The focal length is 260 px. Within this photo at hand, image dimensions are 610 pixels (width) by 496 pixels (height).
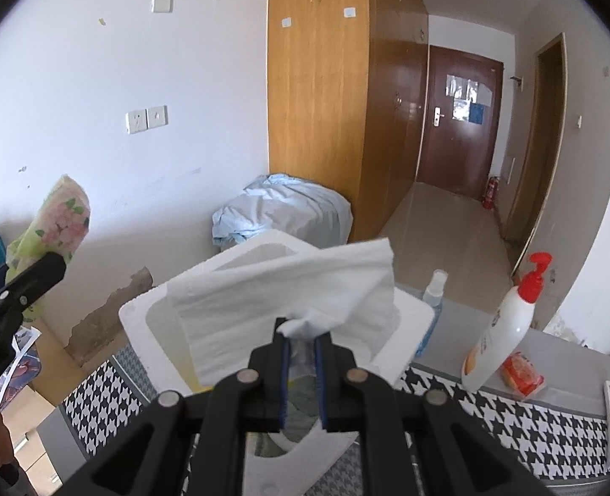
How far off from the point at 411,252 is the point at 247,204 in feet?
4.210

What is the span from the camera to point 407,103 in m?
1.868

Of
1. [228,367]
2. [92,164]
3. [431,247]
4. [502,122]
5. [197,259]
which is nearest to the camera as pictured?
[228,367]

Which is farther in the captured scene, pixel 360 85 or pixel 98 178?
pixel 360 85

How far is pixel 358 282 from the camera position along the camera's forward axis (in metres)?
0.115

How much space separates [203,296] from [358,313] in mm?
74

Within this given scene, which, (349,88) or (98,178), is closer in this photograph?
(98,178)

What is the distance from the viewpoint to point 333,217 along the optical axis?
49.43 inches

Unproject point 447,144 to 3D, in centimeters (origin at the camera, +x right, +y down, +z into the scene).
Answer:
(190.9, -140.5, 291.4)

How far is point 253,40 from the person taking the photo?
1.032 meters

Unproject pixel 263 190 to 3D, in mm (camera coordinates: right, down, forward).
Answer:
(-228, -319, 1401)

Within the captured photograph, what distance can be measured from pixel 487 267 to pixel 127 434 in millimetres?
2284

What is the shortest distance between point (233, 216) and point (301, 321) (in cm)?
115.2

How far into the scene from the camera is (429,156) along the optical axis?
3.137 meters

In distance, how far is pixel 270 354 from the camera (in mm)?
85

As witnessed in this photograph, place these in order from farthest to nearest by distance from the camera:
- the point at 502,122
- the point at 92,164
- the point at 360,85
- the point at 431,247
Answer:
the point at 502,122
the point at 431,247
the point at 360,85
the point at 92,164

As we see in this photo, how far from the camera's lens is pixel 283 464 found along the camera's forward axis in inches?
3.41

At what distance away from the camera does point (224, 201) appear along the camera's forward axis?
1314 millimetres

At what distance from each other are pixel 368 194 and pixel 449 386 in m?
1.333

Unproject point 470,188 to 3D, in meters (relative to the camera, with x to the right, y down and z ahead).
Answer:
(2.288, -0.847, 2.997)

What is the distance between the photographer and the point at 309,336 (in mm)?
104

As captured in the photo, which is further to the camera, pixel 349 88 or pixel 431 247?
pixel 431 247

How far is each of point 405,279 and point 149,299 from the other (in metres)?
1.646
